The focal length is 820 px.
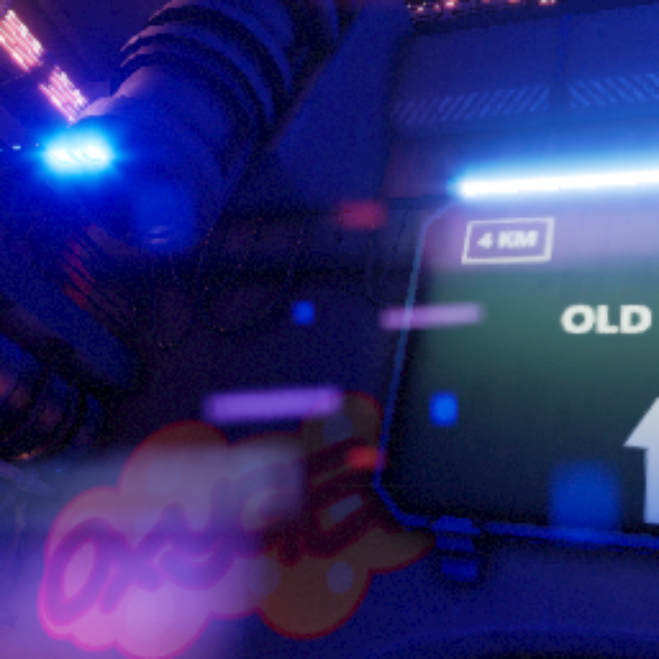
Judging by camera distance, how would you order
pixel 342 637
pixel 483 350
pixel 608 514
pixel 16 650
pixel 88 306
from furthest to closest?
pixel 88 306 > pixel 16 650 > pixel 483 350 > pixel 342 637 > pixel 608 514

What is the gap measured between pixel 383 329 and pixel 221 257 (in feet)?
12.4

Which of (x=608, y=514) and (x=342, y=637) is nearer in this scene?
(x=608, y=514)

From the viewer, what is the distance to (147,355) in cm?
1571

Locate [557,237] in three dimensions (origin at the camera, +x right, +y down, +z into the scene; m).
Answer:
(3.64, -1.45, 12.88)

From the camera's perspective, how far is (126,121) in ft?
40.1

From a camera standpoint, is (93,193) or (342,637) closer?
(342,637)

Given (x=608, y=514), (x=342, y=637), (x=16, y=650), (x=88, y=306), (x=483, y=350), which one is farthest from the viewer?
(x=88, y=306)

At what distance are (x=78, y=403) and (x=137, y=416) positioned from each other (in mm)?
1117

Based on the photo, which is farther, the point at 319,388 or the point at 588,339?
the point at 319,388

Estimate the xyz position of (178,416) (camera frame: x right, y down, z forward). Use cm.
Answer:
(-266, 157, 1470)

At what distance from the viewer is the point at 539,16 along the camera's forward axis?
19.2m

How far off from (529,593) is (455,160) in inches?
401

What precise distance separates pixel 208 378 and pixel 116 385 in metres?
1.79

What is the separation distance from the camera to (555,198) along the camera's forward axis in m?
13.1

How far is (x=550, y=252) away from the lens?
12.8 metres

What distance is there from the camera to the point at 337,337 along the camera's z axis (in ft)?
46.9

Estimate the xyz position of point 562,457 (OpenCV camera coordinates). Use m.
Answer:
(3.22, 1.77, 11.07)

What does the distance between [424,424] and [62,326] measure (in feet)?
20.3

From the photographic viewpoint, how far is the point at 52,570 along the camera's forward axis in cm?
1404

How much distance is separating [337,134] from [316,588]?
871 centimetres

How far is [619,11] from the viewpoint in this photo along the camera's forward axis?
17658 mm

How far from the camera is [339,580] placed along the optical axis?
39.5ft
